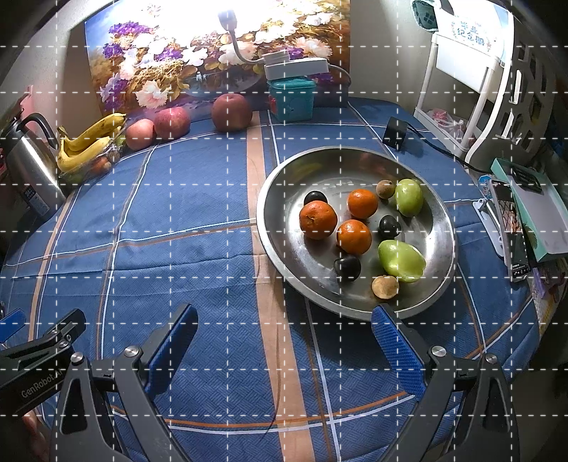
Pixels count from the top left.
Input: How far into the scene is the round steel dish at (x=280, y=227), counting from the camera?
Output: I'd estimate 9.3in.
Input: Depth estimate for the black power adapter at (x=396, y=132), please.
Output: 12.3in from the camera.
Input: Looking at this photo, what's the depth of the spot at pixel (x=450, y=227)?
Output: Somewhere near 8.1in.
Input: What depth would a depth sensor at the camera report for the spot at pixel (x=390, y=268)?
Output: I'd say 7.6in.
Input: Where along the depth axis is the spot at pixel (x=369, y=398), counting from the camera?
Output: That's 5.8in.
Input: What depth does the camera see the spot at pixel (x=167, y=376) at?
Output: Somewhere near 2.6in.
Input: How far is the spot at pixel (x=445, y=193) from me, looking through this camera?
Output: It's roughly 11.1in from the lens.
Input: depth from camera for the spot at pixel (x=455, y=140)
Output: 14.8in from the camera.
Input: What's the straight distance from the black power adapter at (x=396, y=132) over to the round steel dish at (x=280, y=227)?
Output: Best guess: 11.2in.
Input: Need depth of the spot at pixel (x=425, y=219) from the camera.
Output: Its depth is about 9.5in.
